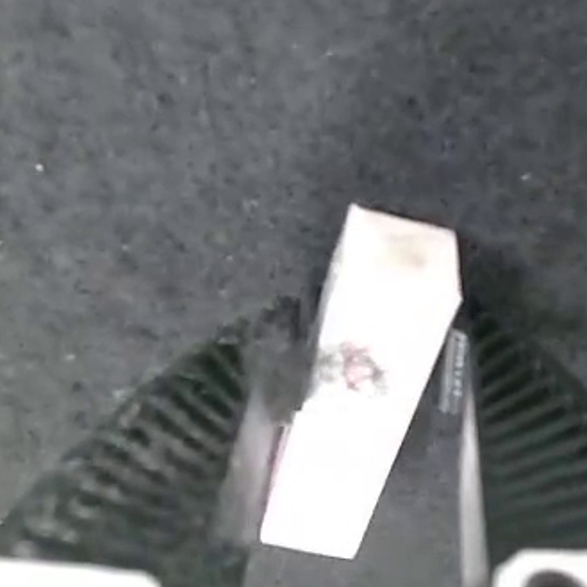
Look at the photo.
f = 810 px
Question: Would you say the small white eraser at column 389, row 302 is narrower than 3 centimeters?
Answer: yes

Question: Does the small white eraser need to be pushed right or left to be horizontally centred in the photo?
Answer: left

